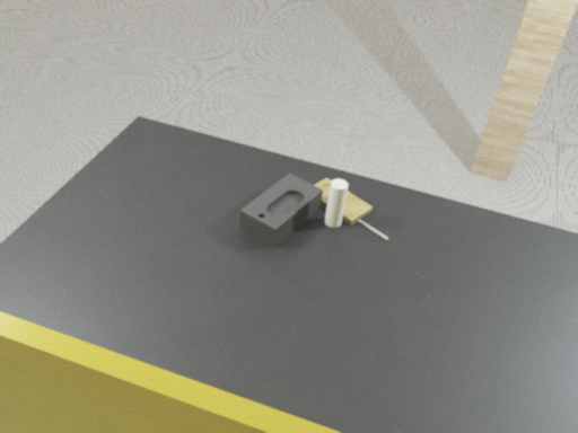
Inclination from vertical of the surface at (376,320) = 90 deg
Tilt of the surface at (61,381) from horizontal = 90 deg
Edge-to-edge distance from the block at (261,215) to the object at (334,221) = 24 millimeters
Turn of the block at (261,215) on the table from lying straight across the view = 54 deg
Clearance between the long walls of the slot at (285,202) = 36 millimeters
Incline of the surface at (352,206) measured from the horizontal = 0 deg
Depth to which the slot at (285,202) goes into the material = 9 millimeters
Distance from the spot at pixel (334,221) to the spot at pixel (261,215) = 127 millimeters
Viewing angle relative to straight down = 50 deg
